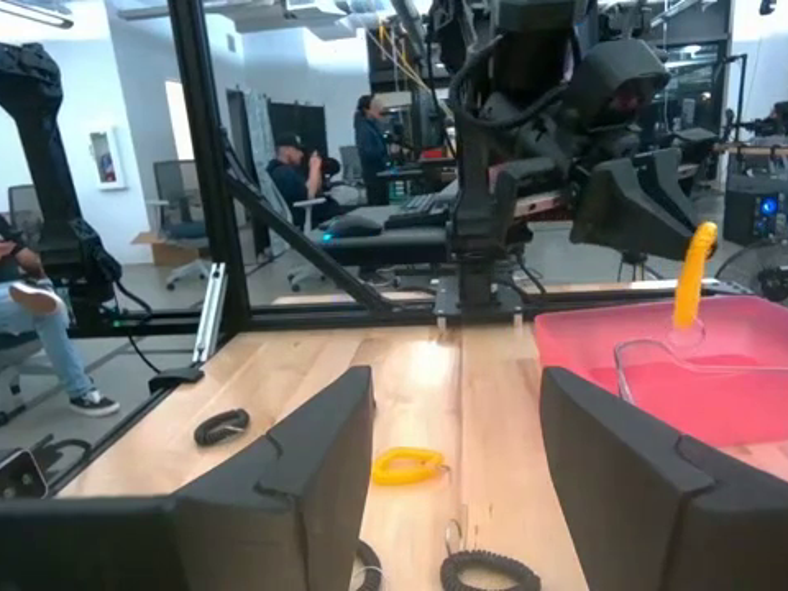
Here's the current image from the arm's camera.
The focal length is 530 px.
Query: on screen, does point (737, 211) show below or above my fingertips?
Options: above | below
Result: above
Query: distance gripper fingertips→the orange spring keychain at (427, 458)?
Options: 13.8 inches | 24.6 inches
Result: 13.8 inches
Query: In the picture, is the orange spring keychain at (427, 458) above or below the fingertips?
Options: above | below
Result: below
